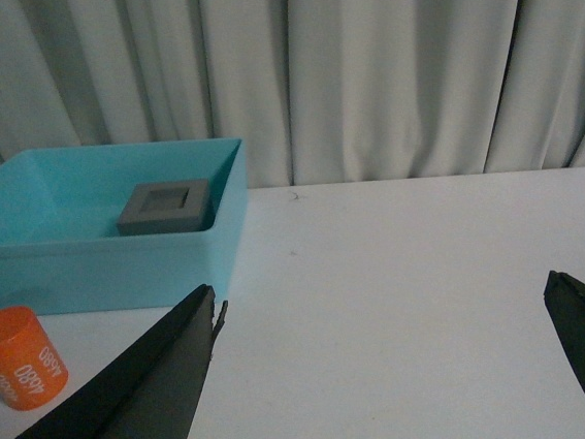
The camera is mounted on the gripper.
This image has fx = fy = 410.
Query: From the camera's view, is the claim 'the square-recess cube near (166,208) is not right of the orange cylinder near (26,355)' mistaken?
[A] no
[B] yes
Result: B
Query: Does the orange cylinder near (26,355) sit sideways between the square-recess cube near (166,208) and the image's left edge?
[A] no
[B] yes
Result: B
